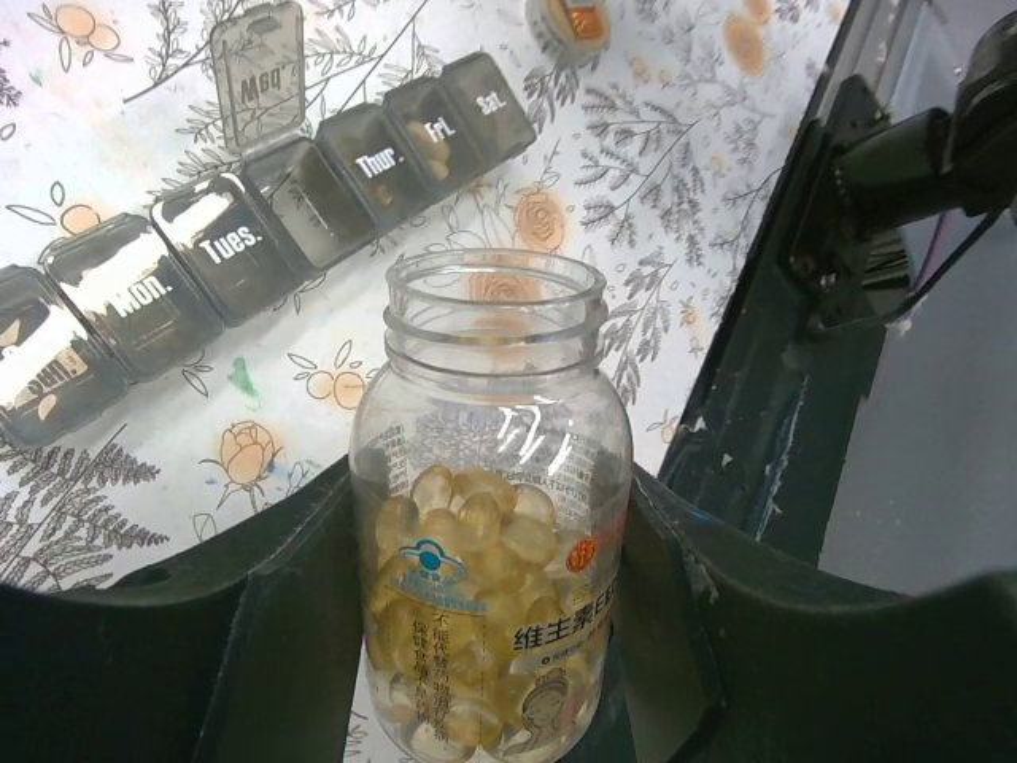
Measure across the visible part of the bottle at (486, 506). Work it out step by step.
Real span: about 4.6 cm
Endpoints: (356, 506), (626, 506)
Span in the image = 626 - 356 = 270 px
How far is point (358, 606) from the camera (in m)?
0.12
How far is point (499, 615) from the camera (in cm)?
9.9
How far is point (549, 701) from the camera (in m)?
0.11
